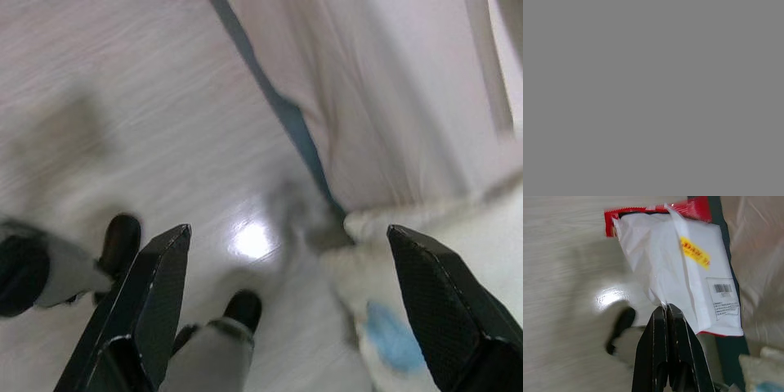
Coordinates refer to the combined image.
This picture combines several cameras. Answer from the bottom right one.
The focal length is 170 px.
Input: Please report the distance between the lens and pixel (641, 244).
Output: I'd say 5.2 inches.
Input: So how far away from us is the white packet near (686, 269) in this picture?
Output: That's 5.6 inches.
Input: Quick one: depth of pixel (616, 215)?
Output: 5.9 inches, roughly.
Input: Which lies at the greater depth: pixel (663, 241) or pixel (554, 241)?
Output: I think pixel (554, 241).
